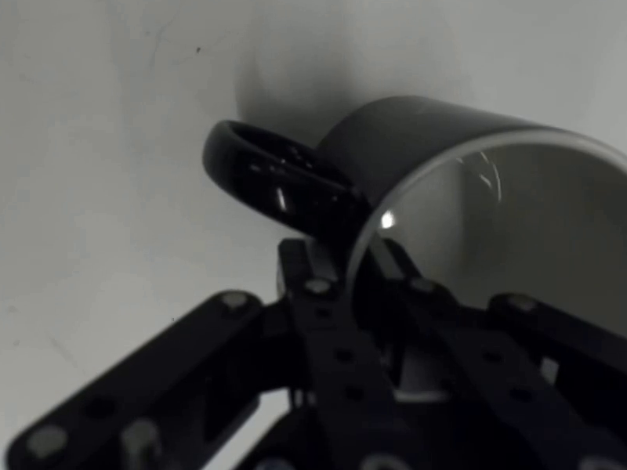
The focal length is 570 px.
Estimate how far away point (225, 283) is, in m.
0.245
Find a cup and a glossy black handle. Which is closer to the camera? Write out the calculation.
Cup: pixel (517, 206), depth ~ 21.1 cm
Glossy black handle: pixel (266, 169), depth ~ 14.9 cm
Comparison: 14.9 < 21.1
Closer to the camera: glossy black handle
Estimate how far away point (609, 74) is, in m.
0.218
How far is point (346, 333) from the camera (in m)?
0.105
